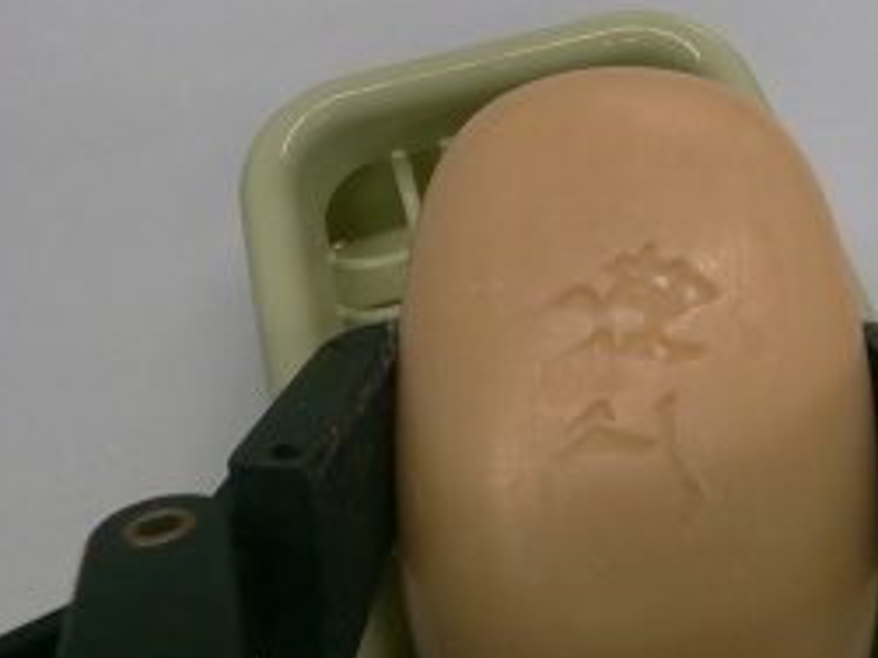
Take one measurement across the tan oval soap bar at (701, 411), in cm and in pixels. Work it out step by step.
Physical span: about 5.1 cm
Edge pixels: (400, 411), (869, 411)
Apparent span = 869 - 400 = 469 px
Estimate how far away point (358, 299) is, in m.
0.126
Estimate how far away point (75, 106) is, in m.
0.161
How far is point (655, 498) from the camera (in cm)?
7.2
